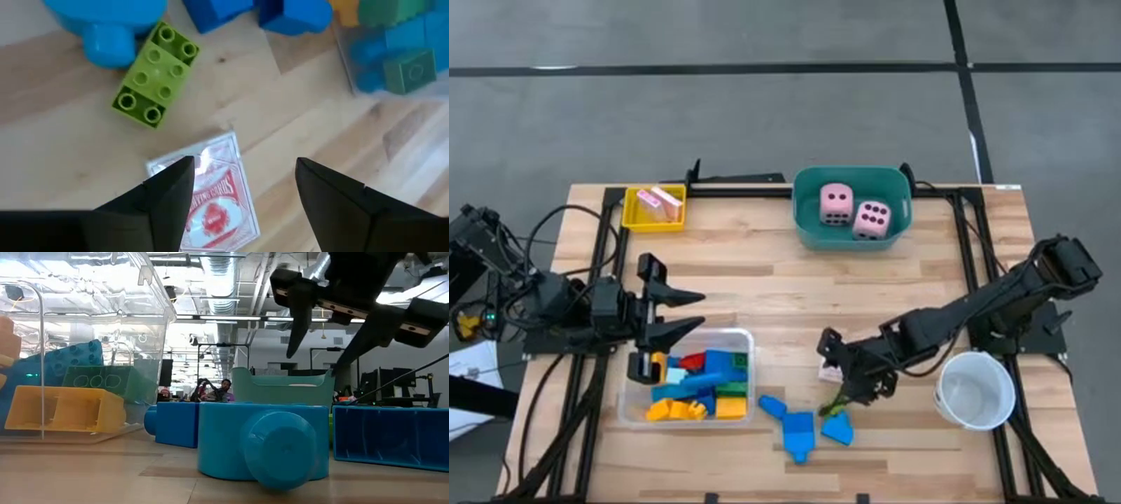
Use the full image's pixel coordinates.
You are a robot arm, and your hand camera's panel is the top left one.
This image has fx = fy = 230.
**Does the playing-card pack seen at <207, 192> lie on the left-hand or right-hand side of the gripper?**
That's left.

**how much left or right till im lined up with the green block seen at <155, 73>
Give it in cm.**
From here, 5cm to the left.

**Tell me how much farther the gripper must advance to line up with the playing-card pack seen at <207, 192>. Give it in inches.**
About 2in, forward only.

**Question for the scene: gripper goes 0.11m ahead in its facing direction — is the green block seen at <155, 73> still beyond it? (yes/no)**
No

